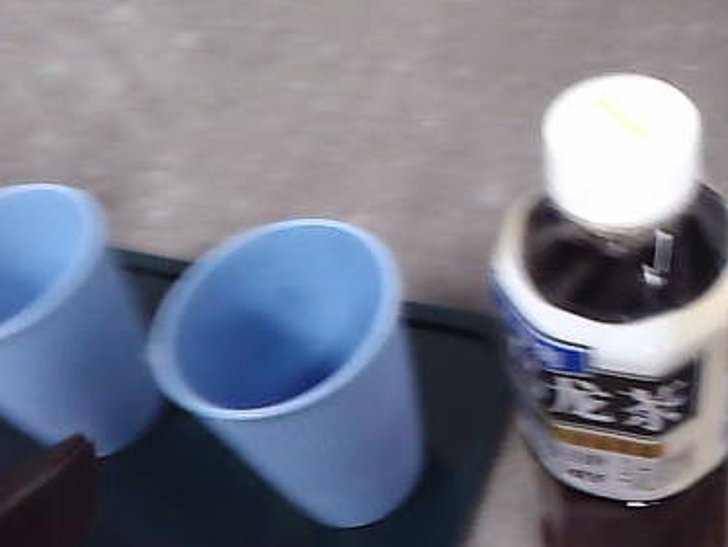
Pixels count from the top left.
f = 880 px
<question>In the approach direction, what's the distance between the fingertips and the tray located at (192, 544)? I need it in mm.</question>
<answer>186</answer>
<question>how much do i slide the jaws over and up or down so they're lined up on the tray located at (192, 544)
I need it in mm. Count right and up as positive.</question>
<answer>[-92, -168]</answer>
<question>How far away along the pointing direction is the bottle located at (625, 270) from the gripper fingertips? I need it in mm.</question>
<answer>73</answer>
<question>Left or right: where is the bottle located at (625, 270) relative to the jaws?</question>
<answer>right</answer>
